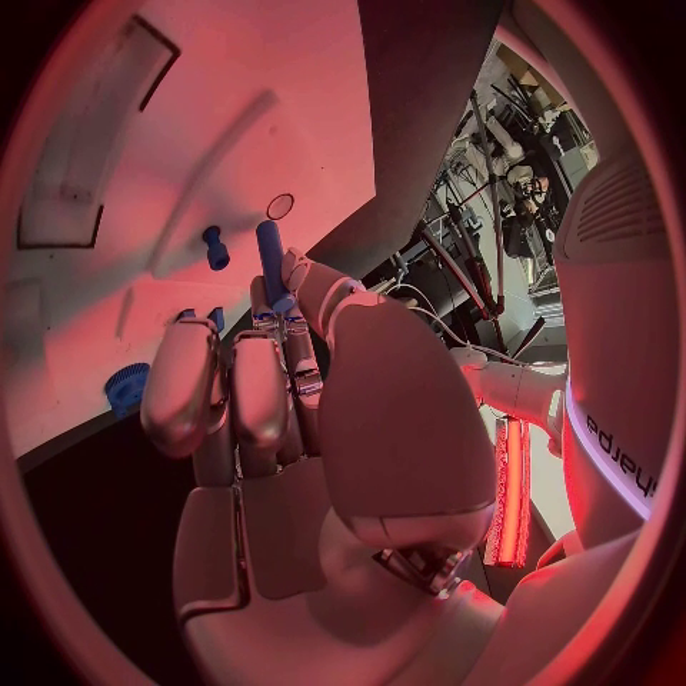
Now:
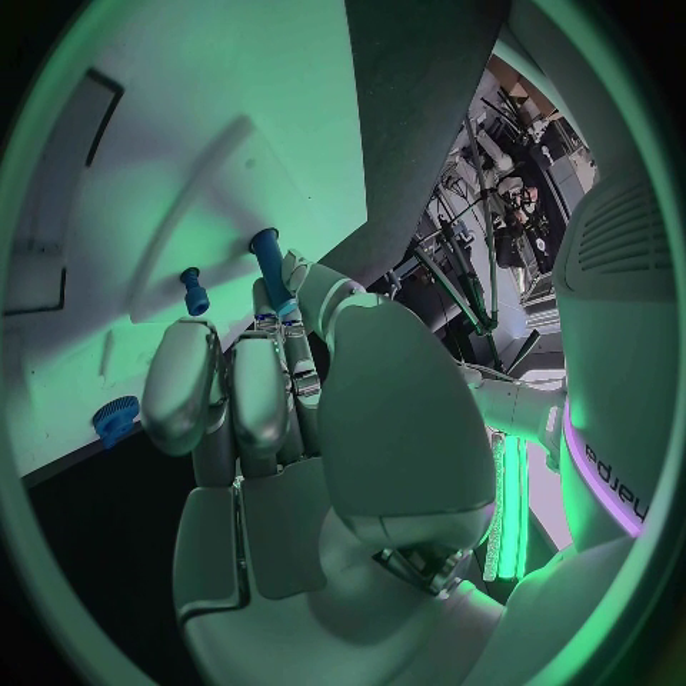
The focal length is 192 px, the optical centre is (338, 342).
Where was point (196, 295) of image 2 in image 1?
[217, 251]
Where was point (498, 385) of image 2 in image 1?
[502, 367]
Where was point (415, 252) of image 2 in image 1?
[422, 234]
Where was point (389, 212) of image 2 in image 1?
[396, 189]
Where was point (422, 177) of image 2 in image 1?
[428, 156]
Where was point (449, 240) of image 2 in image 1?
[457, 224]
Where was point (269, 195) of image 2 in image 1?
[287, 161]
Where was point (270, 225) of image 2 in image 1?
[287, 190]
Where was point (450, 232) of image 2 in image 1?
[458, 216]
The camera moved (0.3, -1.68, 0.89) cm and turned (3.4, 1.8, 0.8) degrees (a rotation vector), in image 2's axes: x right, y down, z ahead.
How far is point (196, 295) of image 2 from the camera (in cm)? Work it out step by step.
In image 1: (217, 251)
Lens distortion: too large to triangulate
Depth ~ 8.8 cm
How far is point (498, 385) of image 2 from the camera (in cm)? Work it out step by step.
In image 1: (502, 367)
Lens distortion: too large to triangulate
Depth ~ 34.5 cm
